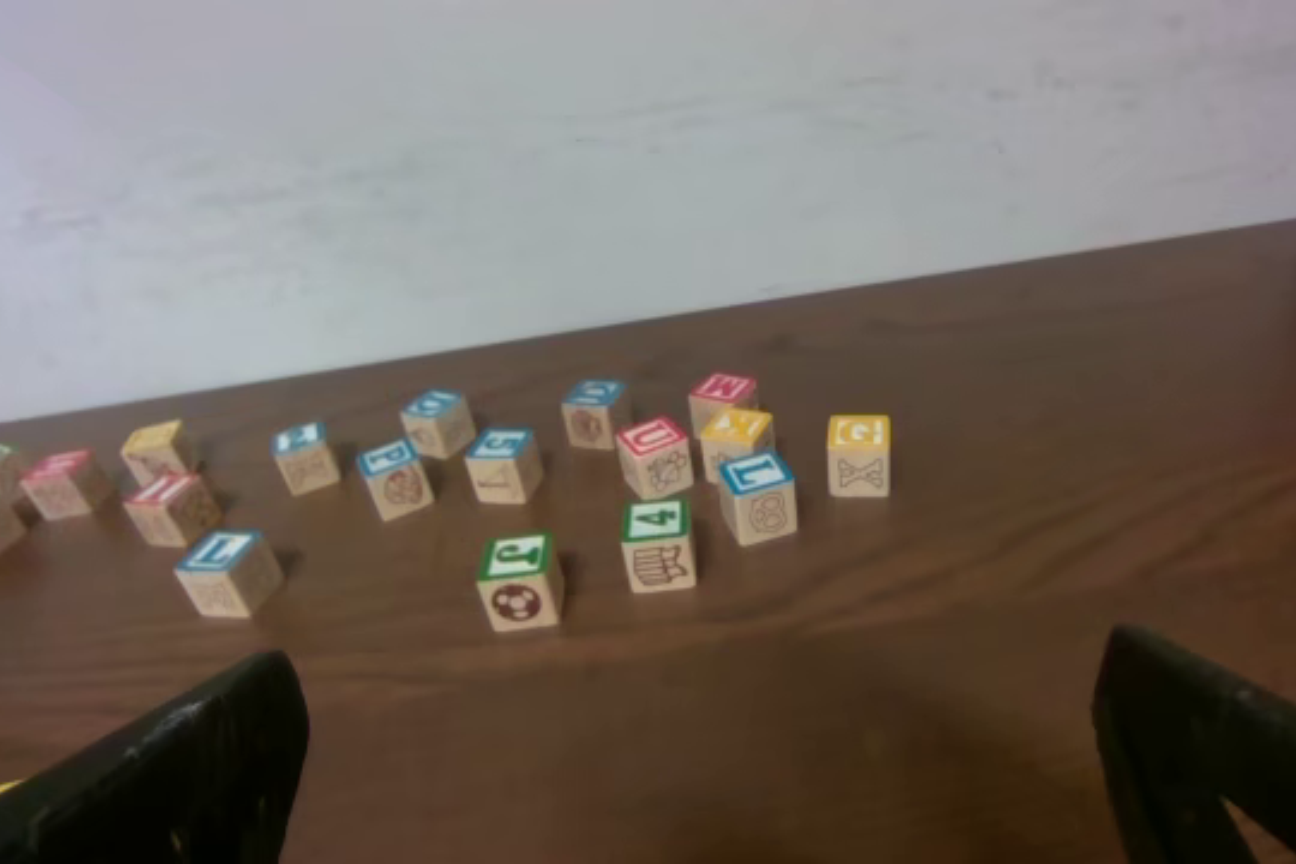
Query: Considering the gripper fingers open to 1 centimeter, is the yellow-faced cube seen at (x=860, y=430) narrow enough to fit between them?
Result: No
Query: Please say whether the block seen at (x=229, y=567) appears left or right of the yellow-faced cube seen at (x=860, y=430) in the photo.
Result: Left
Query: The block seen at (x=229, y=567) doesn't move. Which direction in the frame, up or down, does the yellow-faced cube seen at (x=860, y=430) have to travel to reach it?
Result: Down
